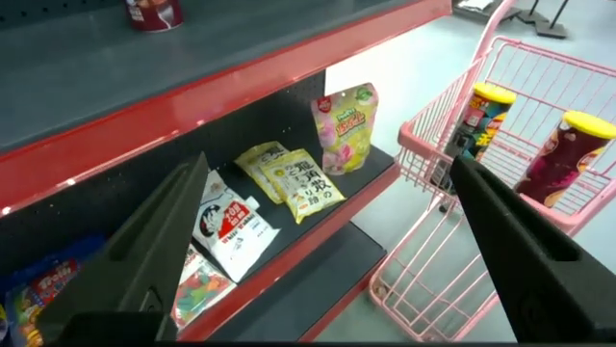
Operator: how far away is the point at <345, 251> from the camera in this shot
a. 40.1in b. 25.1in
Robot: a
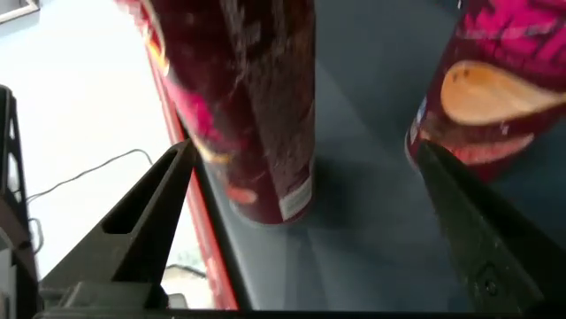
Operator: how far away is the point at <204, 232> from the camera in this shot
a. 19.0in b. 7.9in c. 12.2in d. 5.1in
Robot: b
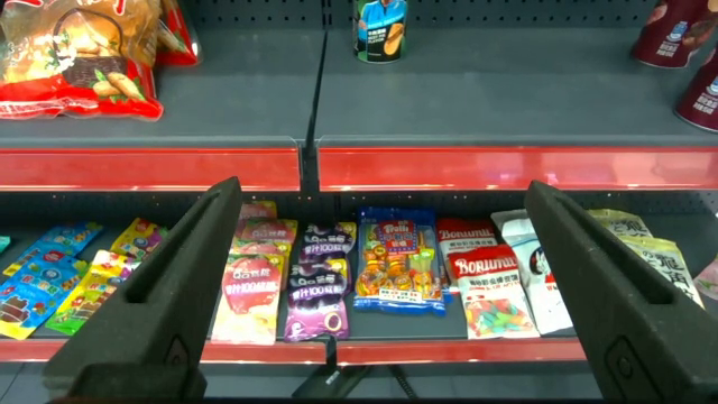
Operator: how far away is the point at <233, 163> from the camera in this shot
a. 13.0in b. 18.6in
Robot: a
